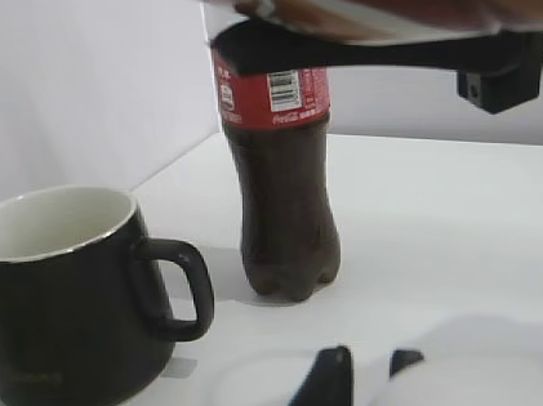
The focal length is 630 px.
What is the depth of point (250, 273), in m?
0.381
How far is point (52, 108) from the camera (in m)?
0.455
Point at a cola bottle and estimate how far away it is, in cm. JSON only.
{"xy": [280, 183], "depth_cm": 35.3}
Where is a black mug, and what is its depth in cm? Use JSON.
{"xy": [59, 304], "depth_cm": 28.2}
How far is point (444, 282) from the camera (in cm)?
39.6
